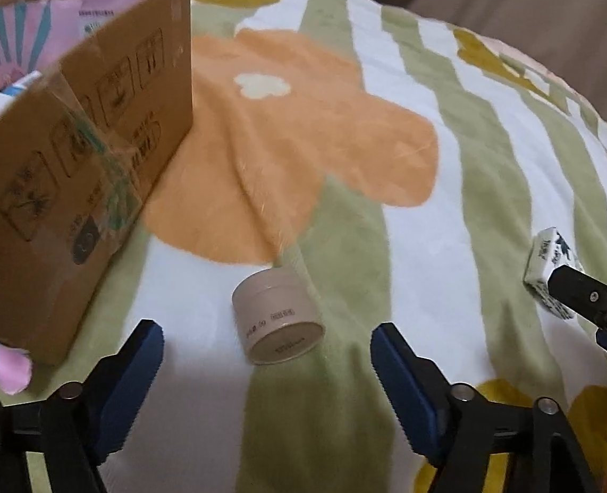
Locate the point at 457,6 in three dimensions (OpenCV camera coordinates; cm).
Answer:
(42.7, -62.0, 61.8)

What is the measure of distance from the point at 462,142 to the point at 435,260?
0.347 ft

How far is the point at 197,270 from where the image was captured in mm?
142

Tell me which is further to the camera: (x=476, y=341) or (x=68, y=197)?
(x=476, y=341)

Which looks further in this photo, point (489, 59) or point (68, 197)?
point (489, 59)

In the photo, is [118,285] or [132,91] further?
[118,285]

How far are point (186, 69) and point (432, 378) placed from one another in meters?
0.173

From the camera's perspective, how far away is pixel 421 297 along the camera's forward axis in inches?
6.38

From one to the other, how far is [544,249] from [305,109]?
19.2cm

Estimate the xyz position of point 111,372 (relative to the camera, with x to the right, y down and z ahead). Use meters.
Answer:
(-0.051, 0.035, 0.074)

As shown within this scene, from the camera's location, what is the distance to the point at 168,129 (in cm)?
15.2

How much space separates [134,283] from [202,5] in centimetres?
37.3

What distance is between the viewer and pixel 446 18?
2.159ft

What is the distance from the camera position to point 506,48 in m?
0.578

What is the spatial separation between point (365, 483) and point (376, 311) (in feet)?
0.262

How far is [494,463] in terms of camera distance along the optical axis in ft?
0.384

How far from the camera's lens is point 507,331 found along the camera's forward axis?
0.164 metres

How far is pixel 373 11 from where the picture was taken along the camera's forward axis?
17.64 inches

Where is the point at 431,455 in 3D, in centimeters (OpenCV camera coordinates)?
(3.4, 5.2, 6.5)

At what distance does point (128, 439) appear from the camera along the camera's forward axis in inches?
3.85

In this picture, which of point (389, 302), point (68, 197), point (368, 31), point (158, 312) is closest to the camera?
point (68, 197)

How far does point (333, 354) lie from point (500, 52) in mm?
725

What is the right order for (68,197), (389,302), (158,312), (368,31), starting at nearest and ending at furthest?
1. (68,197)
2. (158,312)
3. (389,302)
4. (368,31)
